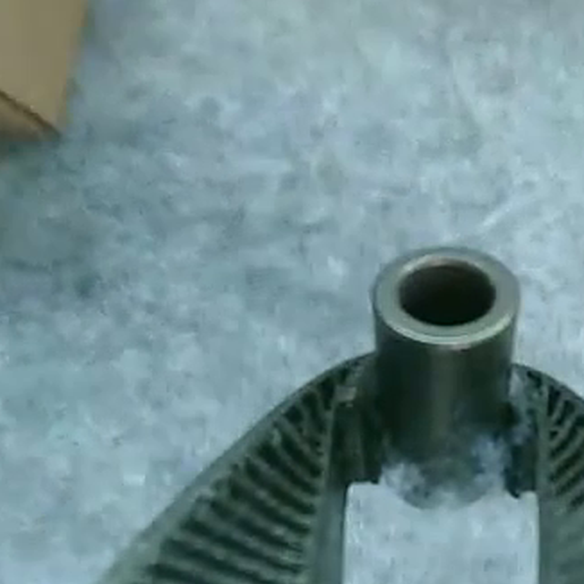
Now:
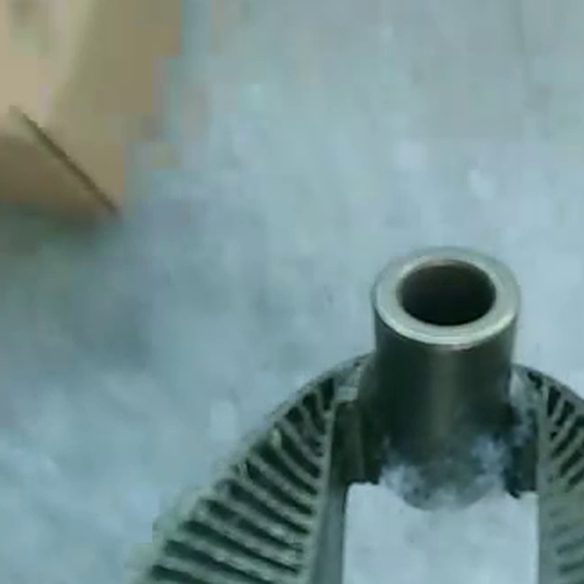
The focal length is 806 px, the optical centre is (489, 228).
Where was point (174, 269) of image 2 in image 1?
[122, 190]
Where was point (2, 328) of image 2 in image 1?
out of view
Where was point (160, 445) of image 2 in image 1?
[120, 388]
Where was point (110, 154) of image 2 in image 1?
[34, 57]
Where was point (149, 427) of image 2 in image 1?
[106, 368]
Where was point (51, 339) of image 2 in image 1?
out of view
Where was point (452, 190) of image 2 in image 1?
[438, 93]
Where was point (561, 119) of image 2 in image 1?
[563, 6]
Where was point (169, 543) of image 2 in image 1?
on the gripper
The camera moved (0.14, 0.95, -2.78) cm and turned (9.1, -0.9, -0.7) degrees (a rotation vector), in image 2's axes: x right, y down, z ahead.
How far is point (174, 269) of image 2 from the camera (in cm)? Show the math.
In image 1: (122, 190)
Lens distortion: small
Without the rotation = (122, 190) rotated by (-9.1, 0.9, 0.7) degrees = (135, 314)
Shift in y = 314 - 269 = 45 px
Pixels from centre = 314 - 228 = 86 px
Depth = (focal length · move down - pixels from centre · move ahead) / shift = (806 · 0.95 - 86 · (-2.78)) / 45 = (765.7 - (-239.08)) / 45 = 1004.78 / 45 = 22.3 cm
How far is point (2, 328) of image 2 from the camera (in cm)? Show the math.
In image 1: out of view, so can't triangulate
Depth by eye ≈ 22.0 cm
